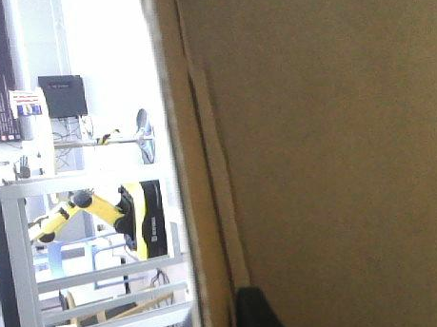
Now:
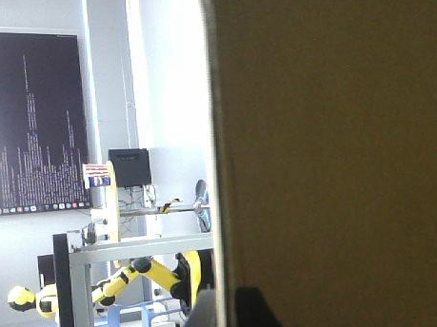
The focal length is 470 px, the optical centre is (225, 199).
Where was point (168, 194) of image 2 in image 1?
[106, 125]
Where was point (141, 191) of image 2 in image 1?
[77, 122]
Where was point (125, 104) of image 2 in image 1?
[53, 25]
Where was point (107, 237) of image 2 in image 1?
[42, 171]
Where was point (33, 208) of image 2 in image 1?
out of view
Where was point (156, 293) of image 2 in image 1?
[99, 228]
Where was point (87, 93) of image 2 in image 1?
[9, 12]
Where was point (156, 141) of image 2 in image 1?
[91, 67]
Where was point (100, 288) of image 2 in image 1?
[38, 225]
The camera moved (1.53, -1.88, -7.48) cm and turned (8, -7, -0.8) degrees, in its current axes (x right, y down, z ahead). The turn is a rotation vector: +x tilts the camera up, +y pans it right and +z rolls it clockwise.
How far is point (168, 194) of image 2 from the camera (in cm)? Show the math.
Match in image 1: (106, 125)
Lens distortion: small
With the camera's turn undone = (106, 125) rotated by (-8, 7, 0.8) degrees = (167, 191)
Shift in y = 191 − 194 = -3 px, too small to triangulate
Depth ≈ 446.5 cm
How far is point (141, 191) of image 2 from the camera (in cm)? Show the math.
Match in image 1: (77, 122)
Lens distortion: small
With the camera's turn undone = (77, 122) rotated by (-8, 7, 0.8) degrees = (140, 188)
Shift in y = 188 − 191 = -3 px, too small to triangulate
Depth ≈ 484.9 cm
